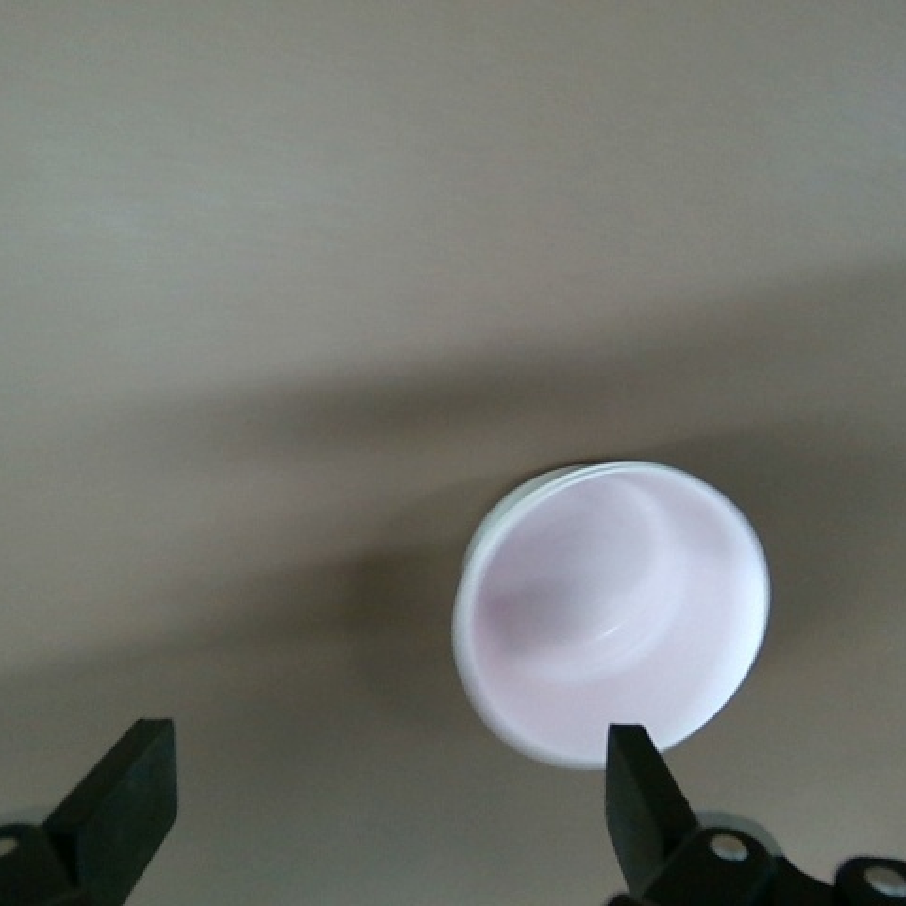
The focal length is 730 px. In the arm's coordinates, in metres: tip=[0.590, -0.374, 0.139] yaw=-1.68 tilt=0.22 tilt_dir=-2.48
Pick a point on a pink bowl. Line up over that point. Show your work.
Pink bowl: pixel (614, 604)
Spot straight below the gripper: (359, 524)
Error right in the picture ≈ 0.109 m
Error up in the picture ≈ -0.040 m
Picture right, in the arm's axes = (cos(yaw), sin(yaw)) = (cos(-1.68), sin(-1.68)) = (-0.109, -0.994)
Picture up, in the arm's axes = (-sin(yaw), cos(yaw)) = (0.994, -0.109)
Move = error right × picture right + error up × picture up = 0.109 × (-0.109, -0.994) + (-0.040) × (0.994, -0.109) = (-0.052, -0.104) m
New position = tip + move = (0.590, -0.374) + (-0.052, -0.104) = (0.538, -0.478) m
Distance to move = √((-0.052)² + (-0.104)²) = 0.116 m
Lined up to begin with (within 0.02 m)? 0.116 ≥ 0.02, so no
